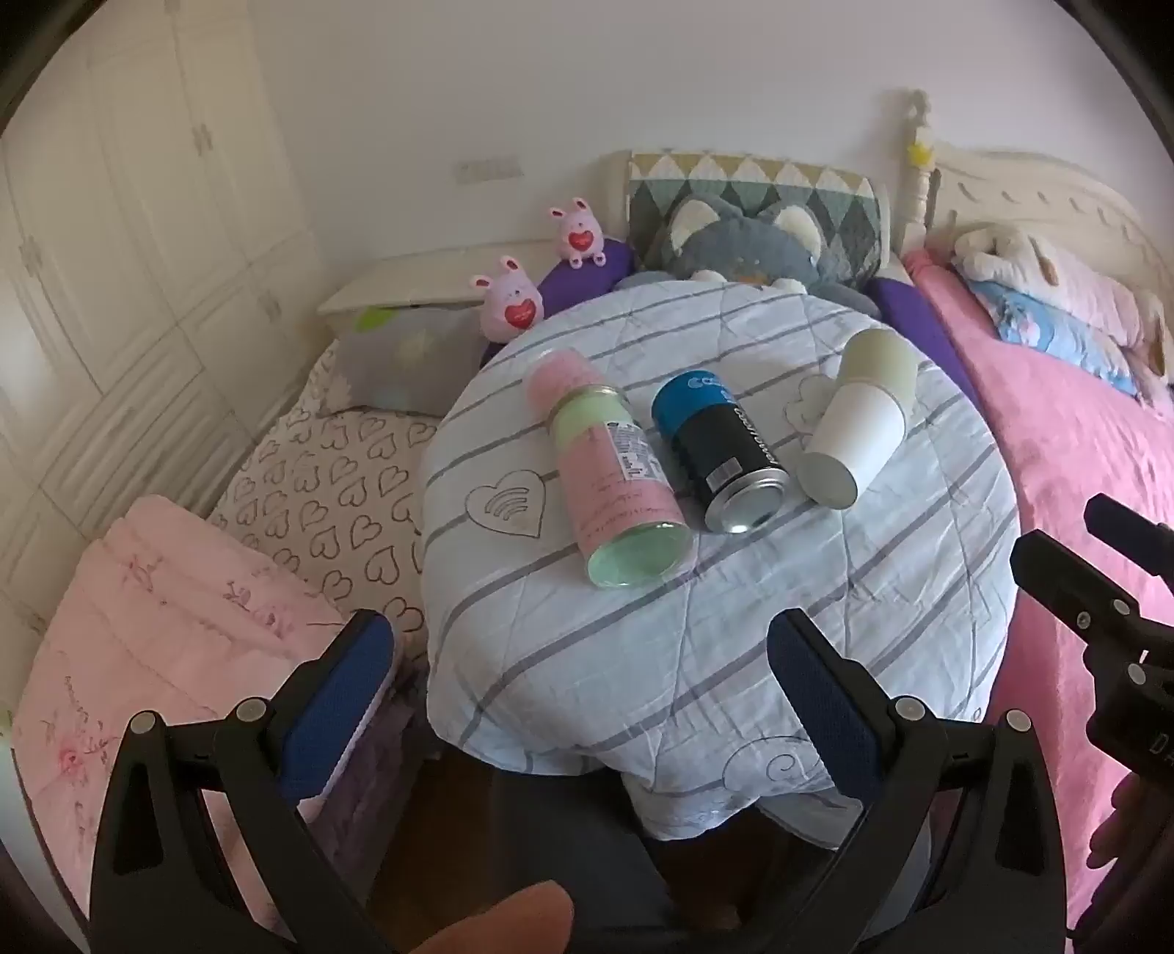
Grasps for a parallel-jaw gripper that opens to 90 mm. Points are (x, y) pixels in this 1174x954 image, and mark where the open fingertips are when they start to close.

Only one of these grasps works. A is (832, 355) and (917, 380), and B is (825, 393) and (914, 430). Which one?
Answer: B

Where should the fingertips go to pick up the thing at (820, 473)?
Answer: [[821, 393], [916, 434]]

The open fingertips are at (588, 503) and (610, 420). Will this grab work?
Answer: No

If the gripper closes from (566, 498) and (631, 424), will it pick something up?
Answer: No

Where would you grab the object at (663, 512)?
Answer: [[542, 461], [651, 428]]

